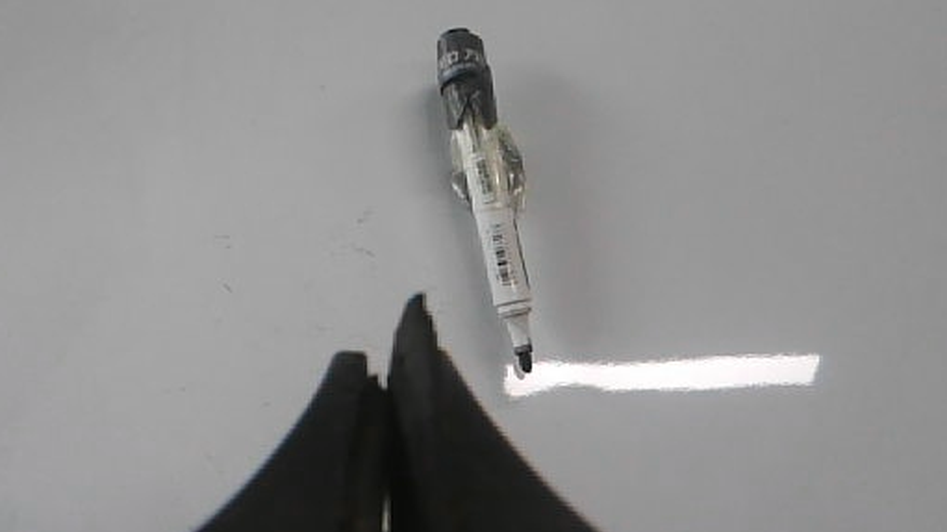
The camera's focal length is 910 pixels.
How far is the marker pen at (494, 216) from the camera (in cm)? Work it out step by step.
Actual span ≈ 13.6 cm
Endpoints: (466, 28), (517, 371)
Span in the image = √((517 − 466)² + (371 − 28)²) = 347 px
Distance = focal length × actual span / span in the image = 910 × 13.6 / 347 = 35.7 cm
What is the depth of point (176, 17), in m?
0.400
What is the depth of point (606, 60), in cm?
38.3
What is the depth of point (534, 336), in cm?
35.5
